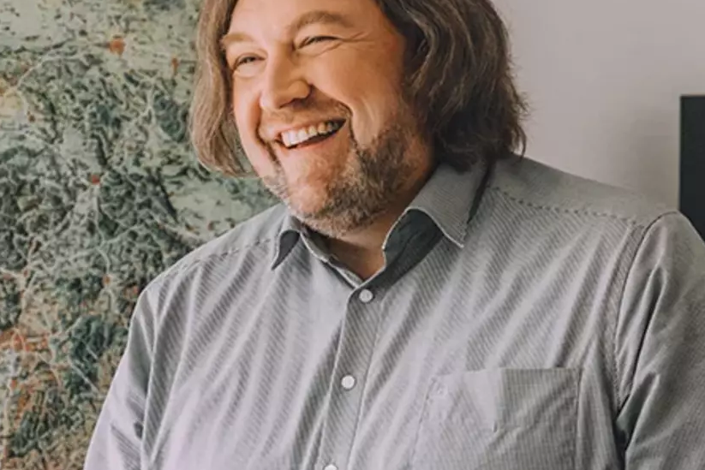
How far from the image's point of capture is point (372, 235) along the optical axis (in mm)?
1682

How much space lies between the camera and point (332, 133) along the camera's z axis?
164 cm

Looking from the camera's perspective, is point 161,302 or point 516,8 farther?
point 516,8

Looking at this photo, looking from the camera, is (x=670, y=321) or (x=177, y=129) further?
(x=177, y=129)

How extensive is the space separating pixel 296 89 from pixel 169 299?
341 mm

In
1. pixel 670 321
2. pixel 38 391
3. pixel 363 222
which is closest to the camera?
pixel 670 321

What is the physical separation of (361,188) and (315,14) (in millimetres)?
210

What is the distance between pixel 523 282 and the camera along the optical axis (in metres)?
1.54

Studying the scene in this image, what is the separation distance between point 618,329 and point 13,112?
1.32 metres

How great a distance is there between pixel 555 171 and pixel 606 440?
377 mm

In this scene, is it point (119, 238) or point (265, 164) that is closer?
point (265, 164)

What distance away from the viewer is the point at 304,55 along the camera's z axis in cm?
164

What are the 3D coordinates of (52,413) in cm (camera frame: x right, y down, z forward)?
(-51, 31, 243)

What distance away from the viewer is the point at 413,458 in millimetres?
1464

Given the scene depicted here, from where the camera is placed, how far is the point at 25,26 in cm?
243

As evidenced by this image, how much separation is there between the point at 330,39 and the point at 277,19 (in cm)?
7

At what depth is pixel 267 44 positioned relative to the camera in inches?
65.4

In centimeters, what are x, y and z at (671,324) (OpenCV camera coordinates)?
(32, 9, 140)

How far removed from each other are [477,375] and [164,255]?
1.14m

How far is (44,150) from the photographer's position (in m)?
2.43

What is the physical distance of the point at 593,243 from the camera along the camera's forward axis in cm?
151

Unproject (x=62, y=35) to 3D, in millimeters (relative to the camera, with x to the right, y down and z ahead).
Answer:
(-501, -345, 2448)

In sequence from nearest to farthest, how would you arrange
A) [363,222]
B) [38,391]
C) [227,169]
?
1. [363,222]
2. [227,169]
3. [38,391]
